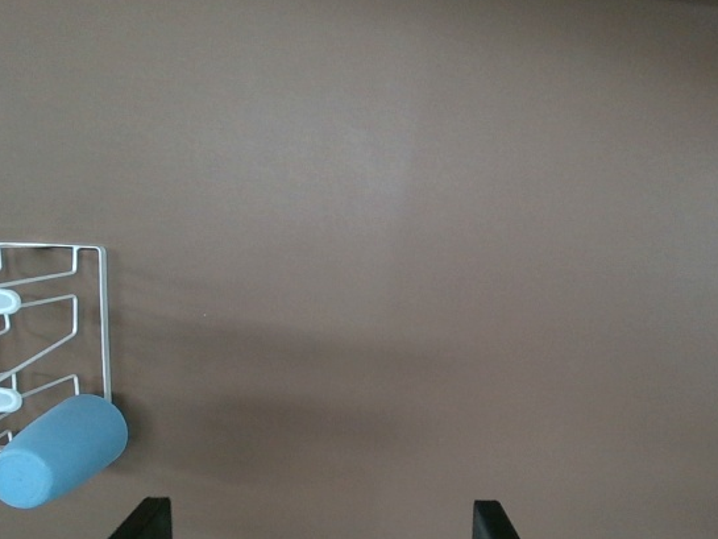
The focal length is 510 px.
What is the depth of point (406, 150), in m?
0.54
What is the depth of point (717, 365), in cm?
61.0
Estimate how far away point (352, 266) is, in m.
0.56
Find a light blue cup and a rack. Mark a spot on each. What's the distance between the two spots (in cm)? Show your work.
Light blue cup: at (79, 435), depth ≈ 45.8 cm
Rack: at (15, 361), depth ≈ 55.4 cm
Offset in the image plane ≈ 13.7 cm
Depth offset = 55.4 - 45.8 = 9.6 cm
Distance = sqrt(offset in the image plane^2 + depth offset^2) = sqrt(13.7^2 + 9.6^2) = 16.7 cm
